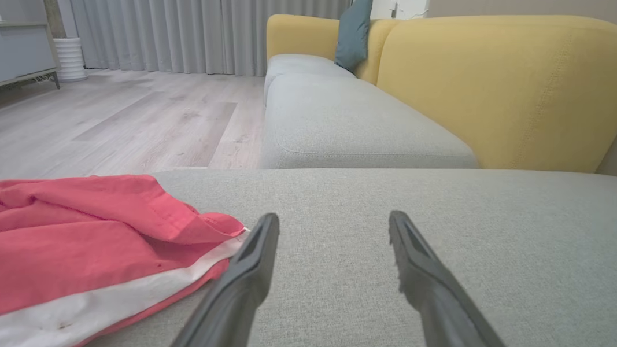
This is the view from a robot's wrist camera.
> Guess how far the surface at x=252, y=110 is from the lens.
roughly 2.24 m
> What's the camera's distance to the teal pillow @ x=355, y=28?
roughly 1.82 m
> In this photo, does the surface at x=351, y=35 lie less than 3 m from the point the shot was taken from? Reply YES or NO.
YES
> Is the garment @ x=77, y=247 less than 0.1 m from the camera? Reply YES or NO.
NO
